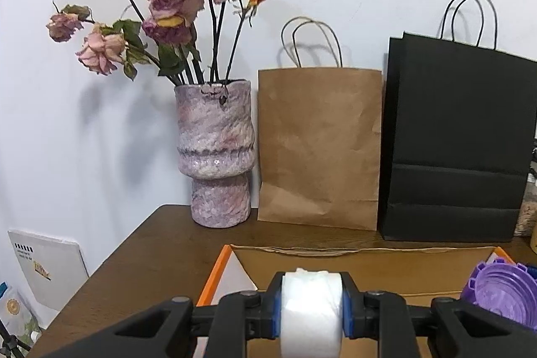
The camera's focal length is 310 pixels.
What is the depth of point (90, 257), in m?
0.720
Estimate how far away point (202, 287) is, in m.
0.377
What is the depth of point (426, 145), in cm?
45.2
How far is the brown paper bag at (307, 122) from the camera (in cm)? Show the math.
True span ~ 20.8 cm
Edges: (258, 121), (380, 125)
Apparent span = sqrt((380 - 258)**2 + (125 - 121)**2) = 122 px
Distance from the camera = focal length * true span / apparent span = 310 * 20.8 / 122 = 52.9 cm
